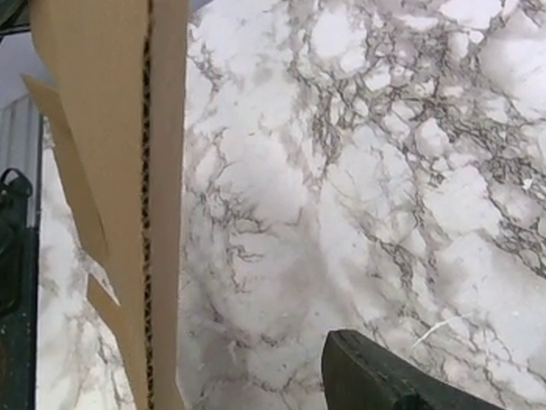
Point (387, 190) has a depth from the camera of 46.5 cm.
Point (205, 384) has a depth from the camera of 41.7 cm.
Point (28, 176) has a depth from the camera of 69.4 cm.
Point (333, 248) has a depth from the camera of 45.1 cm.
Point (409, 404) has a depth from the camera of 9.6 cm.
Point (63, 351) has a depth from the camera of 49.2 cm.
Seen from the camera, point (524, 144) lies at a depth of 44.5 cm.
